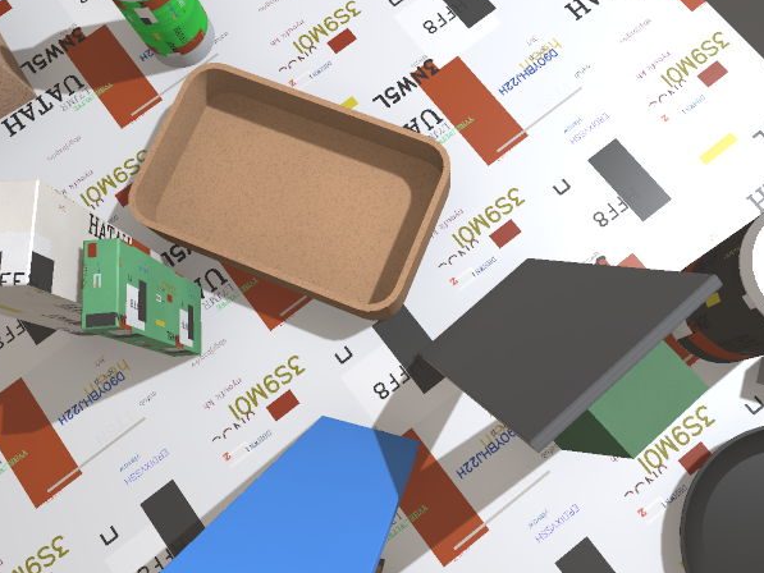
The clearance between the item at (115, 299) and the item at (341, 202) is 2.0 centimetres.
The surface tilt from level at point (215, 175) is 0°.
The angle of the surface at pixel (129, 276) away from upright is 0°.
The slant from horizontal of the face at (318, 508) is 75°.
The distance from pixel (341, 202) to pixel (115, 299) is 17.0 centimetres.
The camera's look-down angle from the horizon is 77°.
